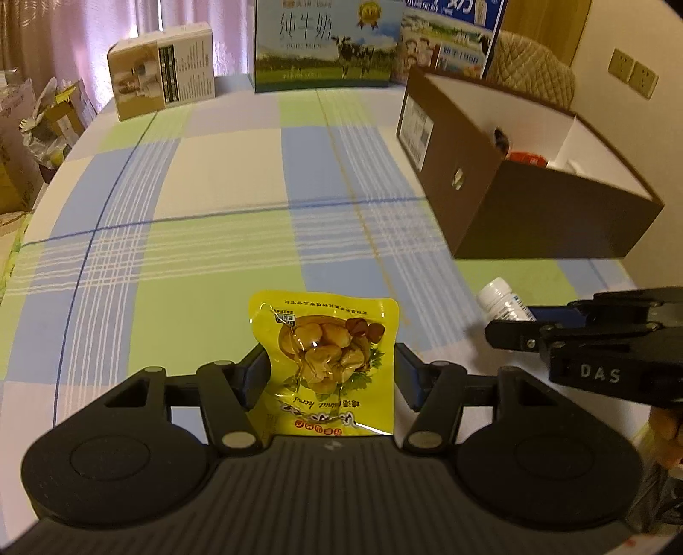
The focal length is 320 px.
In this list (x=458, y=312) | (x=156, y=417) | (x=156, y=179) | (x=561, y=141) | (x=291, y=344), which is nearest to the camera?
(x=156, y=417)

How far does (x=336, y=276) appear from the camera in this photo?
272 millimetres

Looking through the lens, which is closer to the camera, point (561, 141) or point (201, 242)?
point (201, 242)

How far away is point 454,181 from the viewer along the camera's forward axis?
284mm

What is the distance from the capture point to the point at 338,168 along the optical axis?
0.373 m

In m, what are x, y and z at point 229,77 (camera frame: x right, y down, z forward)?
(-0.218, -0.406, 0.553)

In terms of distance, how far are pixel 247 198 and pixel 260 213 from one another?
0.029 meters

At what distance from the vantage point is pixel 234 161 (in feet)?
1.190

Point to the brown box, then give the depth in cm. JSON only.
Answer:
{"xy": [533, 213], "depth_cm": 25.2}

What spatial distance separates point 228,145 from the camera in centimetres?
38.5

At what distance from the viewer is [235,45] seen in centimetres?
113.1

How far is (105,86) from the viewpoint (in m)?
1.029

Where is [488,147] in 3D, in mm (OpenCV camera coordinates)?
(125, -100, 221)

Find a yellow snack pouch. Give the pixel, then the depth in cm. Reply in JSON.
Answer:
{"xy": [326, 363], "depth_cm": 14.7}

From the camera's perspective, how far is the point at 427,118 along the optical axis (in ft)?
1.067

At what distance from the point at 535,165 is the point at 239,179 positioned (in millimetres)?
302

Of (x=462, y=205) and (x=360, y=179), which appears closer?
(x=462, y=205)

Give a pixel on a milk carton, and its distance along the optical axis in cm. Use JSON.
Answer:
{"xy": [324, 43], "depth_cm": 46.0}

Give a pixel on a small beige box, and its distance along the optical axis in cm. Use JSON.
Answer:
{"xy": [162, 71], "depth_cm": 39.2}

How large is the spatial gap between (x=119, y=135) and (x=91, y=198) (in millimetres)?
161

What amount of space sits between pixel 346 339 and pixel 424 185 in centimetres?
26.6
